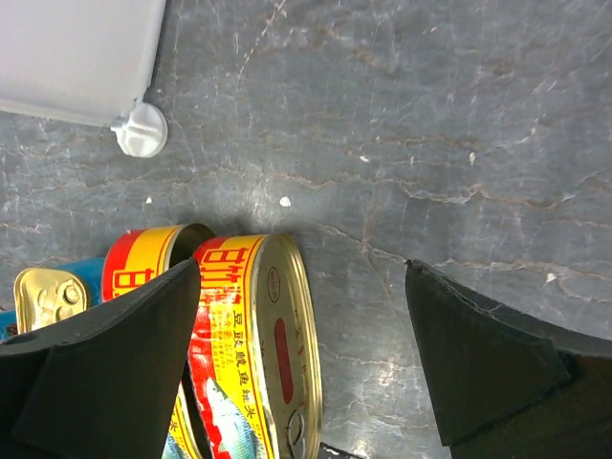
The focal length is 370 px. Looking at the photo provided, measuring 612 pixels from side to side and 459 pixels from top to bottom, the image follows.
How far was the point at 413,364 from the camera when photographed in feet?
0.753

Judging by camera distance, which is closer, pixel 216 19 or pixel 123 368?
pixel 123 368

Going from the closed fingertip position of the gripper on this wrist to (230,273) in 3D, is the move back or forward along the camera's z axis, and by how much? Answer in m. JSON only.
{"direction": "forward", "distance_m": 0.033}

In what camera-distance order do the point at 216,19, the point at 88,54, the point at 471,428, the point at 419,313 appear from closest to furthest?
the point at 471,428 → the point at 419,313 → the point at 88,54 → the point at 216,19

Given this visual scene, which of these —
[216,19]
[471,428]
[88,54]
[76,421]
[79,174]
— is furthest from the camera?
[79,174]

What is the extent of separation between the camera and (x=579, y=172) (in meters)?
0.196

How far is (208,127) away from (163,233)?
7.9cm

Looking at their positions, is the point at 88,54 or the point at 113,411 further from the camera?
the point at 88,54

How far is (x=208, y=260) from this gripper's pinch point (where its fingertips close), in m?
0.063

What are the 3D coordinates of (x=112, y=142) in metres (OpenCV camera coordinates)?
(-0.135, -0.061, 0.258)

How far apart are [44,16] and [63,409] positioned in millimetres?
177

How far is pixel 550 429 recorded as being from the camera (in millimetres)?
66

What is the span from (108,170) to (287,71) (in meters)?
0.144

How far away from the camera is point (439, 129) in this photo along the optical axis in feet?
0.686

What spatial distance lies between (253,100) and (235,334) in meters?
0.141

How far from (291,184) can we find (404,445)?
18.2 centimetres

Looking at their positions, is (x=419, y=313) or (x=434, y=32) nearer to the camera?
(x=419, y=313)

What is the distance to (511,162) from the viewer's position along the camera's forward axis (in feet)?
0.665

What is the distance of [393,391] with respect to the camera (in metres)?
0.235

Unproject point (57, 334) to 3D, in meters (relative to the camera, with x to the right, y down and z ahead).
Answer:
(-0.053, 0.022, 0.079)

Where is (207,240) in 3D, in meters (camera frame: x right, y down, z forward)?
(-0.055, 0.006, 0.211)

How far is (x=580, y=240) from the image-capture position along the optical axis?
200 millimetres

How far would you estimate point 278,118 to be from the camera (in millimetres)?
229

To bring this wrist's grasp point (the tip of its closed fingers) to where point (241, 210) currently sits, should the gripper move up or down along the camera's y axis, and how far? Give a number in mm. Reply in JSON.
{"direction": "up", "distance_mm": 30}

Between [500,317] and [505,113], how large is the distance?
0.153 meters

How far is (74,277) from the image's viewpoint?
21.8cm

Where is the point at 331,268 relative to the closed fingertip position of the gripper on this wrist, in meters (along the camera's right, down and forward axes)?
(0.018, 0.007, 0.084)
